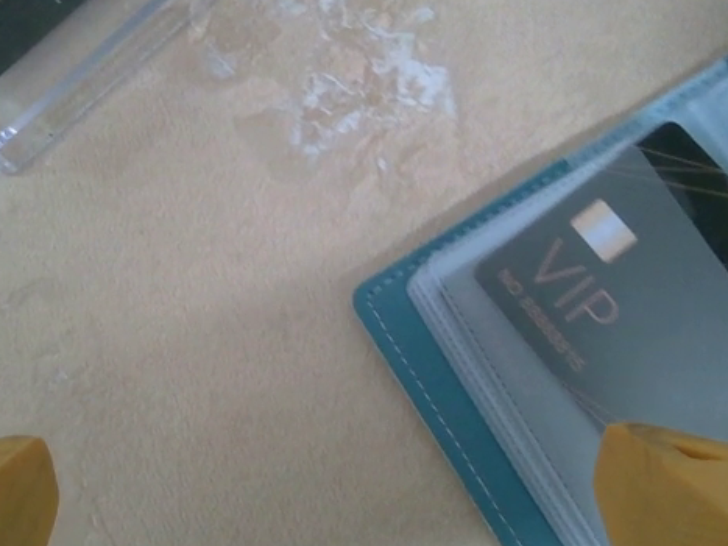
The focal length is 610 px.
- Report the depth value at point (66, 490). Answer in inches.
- In this image, the depth of point (66, 490) is roughly 5.7in.
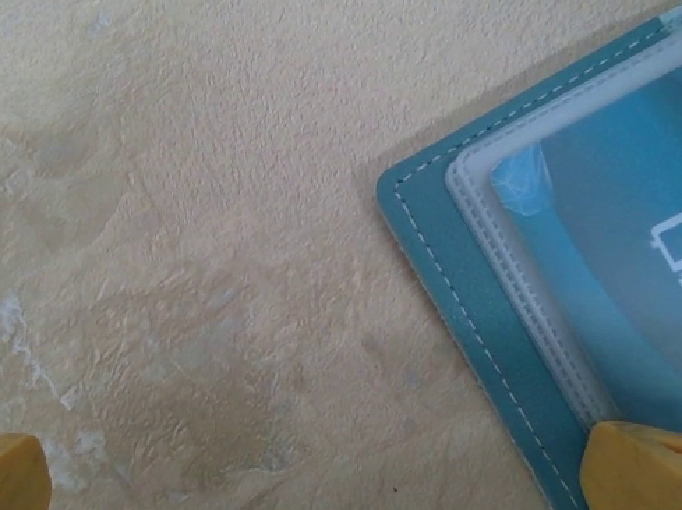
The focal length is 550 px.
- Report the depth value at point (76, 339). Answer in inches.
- In this image, the depth of point (76, 339) is roughly 4.3in.
